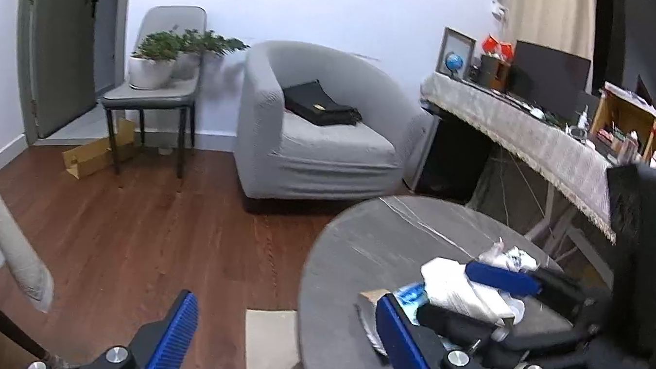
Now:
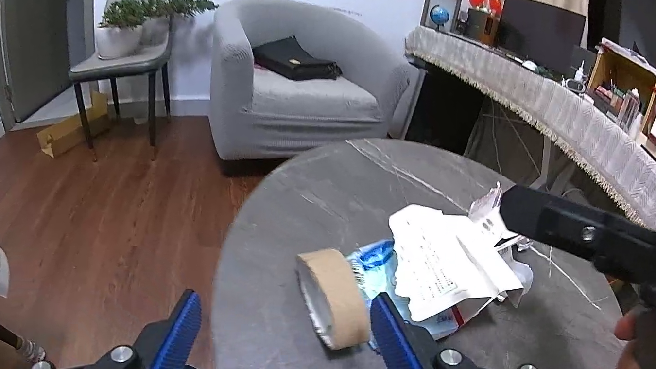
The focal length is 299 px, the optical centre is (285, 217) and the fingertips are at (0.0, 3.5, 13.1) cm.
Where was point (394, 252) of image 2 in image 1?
[425, 292]
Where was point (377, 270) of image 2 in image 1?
[411, 304]
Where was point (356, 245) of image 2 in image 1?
[395, 286]
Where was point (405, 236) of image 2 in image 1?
[433, 280]
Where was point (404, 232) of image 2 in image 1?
[431, 278]
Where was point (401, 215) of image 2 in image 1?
[430, 265]
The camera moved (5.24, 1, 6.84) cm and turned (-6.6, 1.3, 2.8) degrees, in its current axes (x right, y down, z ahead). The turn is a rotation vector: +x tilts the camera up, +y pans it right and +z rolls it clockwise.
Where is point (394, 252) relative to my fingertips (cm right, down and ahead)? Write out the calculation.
In image 1: (425, 292)
Lens distortion: too large to triangulate
Depth ≈ 18.8 cm
Right of the camera ≈ 7.3 cm
Down from the camera ≈ 2.3 cm
From the fingertips = (right, down, depth) - fingertips = (7.3, 2.3, 18.8) - (0.0, 3.5, 13.1) = (7.3, -1.2, 5.7) cm
Would closing now pinch that exact spot? no
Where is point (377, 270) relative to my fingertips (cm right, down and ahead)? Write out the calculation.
In image 1: (411, 304)
Lens distortion: too large to triangulate
Depth ≈ 18.1 cm
Right of the camera ≈ 5.8 cm
Down from the camera ≈ 3.3 cm
From the fingertips = (right, down, depth) - fingertips = (5.8, 3.3, 18.1) - (0.0, 3.5, 13.1) = (5.8, -0.2, 5.0) cm
Would closing now pinch that exact spot? no
